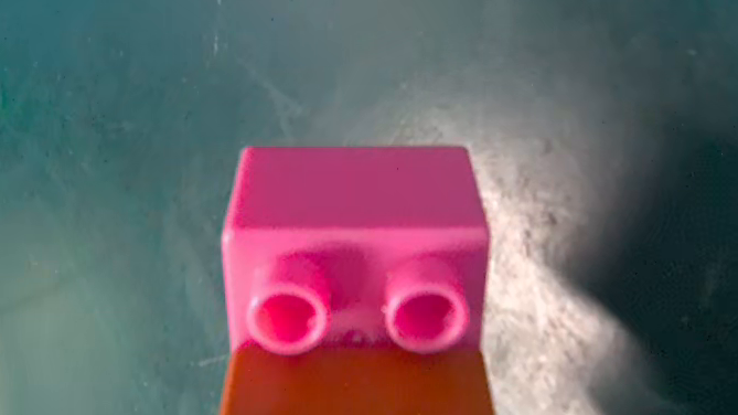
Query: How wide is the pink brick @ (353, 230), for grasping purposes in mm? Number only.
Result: 31
